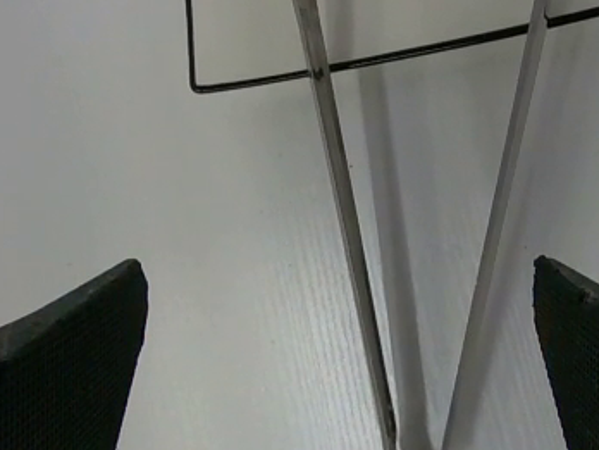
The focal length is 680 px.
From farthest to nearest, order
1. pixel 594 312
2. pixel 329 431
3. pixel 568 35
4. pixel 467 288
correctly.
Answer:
pixel 329 431
pixel 467 288
pixel 568 35
pixel 594 312

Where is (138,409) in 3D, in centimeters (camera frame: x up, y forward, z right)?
(-8.6, 32.8, -7.5)

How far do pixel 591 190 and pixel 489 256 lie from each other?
45mm

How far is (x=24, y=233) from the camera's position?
0.349m

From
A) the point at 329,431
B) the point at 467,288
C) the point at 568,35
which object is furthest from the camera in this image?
the point at 329,431

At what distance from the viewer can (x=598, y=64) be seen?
0.777ft

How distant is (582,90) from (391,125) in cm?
7.4

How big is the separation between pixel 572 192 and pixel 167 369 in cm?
19.5

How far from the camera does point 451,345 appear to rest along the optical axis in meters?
0.267

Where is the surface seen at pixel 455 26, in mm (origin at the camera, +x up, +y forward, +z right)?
(77, 253, 60)

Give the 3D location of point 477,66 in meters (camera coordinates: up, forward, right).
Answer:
(0.061, 0.254, 0.069)

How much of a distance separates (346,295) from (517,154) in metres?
0.090

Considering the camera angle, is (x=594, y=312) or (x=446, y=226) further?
(x=446, y=226)

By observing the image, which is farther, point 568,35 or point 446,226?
point 446,226

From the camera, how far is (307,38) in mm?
275

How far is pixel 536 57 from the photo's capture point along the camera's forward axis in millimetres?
243

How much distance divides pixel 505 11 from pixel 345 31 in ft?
0.210

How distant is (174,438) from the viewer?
322 mm

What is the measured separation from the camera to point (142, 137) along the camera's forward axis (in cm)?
31.7

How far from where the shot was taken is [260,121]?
29.2 centimetres

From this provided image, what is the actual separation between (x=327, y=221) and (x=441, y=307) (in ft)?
0.192

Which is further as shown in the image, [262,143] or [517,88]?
[262,143]

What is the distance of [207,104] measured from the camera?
30.2 cm
